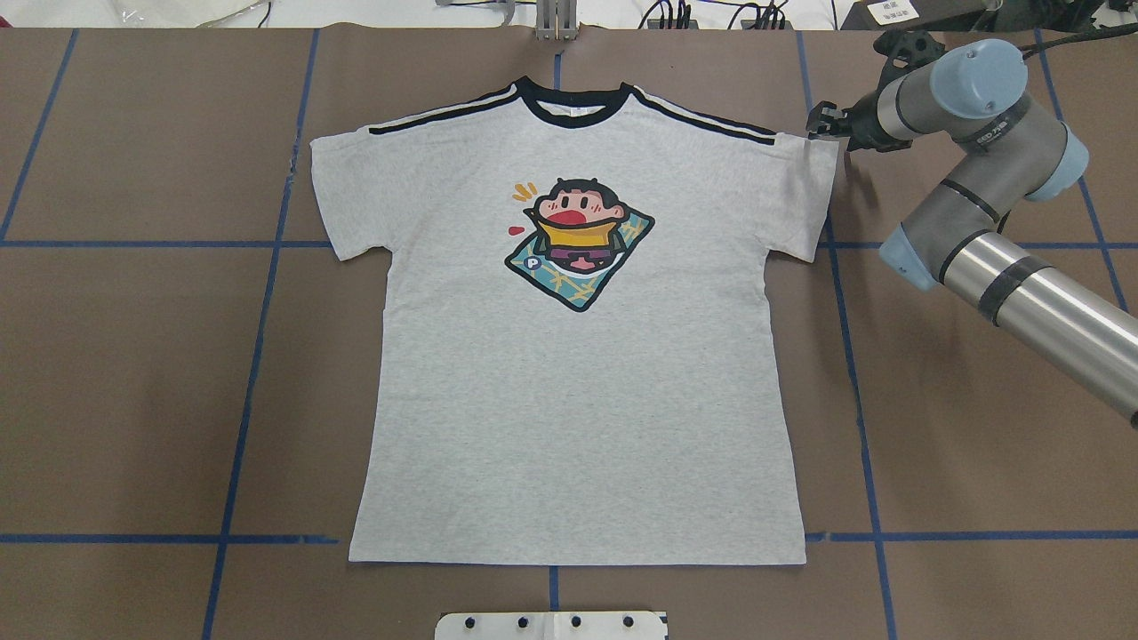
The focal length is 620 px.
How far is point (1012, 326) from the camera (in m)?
0.63
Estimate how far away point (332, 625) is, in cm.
71.8
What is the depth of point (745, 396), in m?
0.82
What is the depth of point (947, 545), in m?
0.76
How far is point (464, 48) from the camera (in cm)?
102.6
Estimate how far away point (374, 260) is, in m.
0.89
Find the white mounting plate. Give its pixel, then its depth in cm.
(500, 625), 70.8 cm
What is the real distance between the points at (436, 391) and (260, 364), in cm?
23.8
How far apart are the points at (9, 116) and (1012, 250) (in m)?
1.39
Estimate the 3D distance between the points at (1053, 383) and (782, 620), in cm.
49.1
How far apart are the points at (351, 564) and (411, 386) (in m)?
0.22
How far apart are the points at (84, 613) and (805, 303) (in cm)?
97.1
